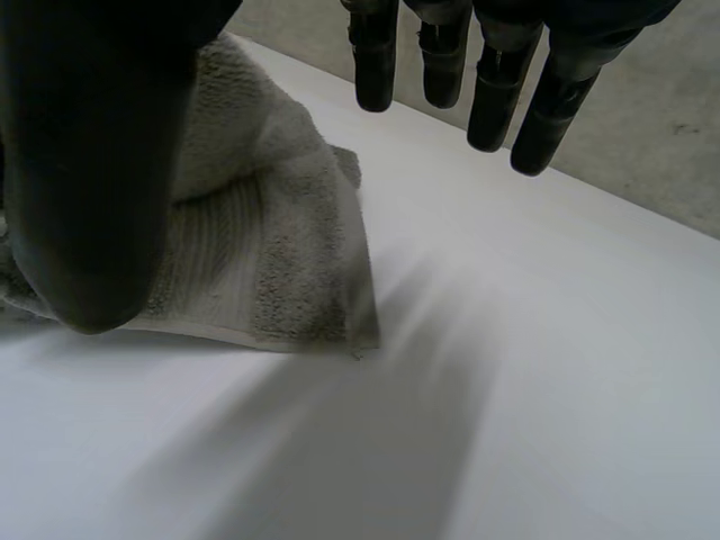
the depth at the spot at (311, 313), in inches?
Estimated at 9.9 inches.
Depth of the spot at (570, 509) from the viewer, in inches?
Looks like 8.1 inches.
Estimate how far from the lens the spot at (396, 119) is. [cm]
I'd say 62.3 centimeters.
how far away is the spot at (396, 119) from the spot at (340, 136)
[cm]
14.3 centimeters
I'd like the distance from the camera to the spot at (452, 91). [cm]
Maybe 15.0 centimeters.
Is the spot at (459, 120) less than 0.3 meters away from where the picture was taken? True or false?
false
